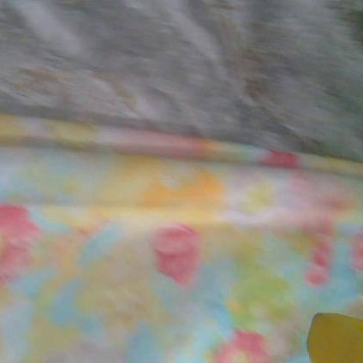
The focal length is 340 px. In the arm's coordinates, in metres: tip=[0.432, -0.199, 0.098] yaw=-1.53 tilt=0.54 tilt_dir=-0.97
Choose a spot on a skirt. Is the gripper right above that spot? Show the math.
Skirt: at (131, 274)
Spot straight below the gripper: (63, 251)
Offset right in the image ≈ 0.036 m
Offset up in the image ≈ -0.016 m
Image right, in the arm's axes = (cos(yaw), sin(yaw)) = (cos(-1.53), sin(-1.53)) = (0.041, -0.999)
Image up, in the arm's axes = (-sin(yaw), cos(yaw)) = (0.999, 0.041)
Move = offset right · image right + offset up · image up = 0.036 · (0.041, -0.999) + (-0.016) · (0.999, 0.041) = (-0.015, -0.037) m
New position = tip + move = (0.432, -0.199) + (-0.015, -0.037) = (0.417, -0.236) m
Length of the move = √((-0.015)² + (-0.037)²) = 0.040 m
Lined up (within 0.02 m)? 0.040 ≥ 0.02, so no
